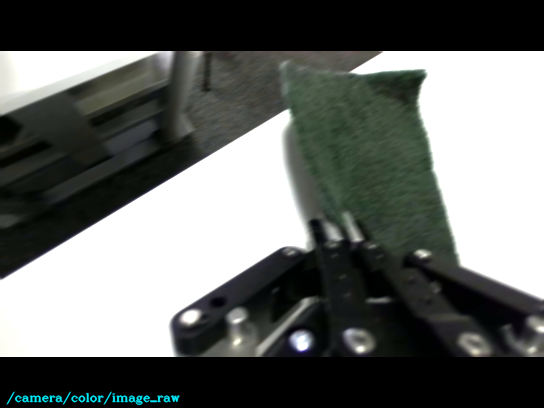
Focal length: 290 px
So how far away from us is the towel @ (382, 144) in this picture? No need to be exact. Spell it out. Eighteen centimetres
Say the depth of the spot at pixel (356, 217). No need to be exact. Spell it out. Seventeen centimetres
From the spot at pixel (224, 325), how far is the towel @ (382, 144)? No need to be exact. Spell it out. Fourteen centimetres
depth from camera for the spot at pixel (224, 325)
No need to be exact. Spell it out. Nine centimetres
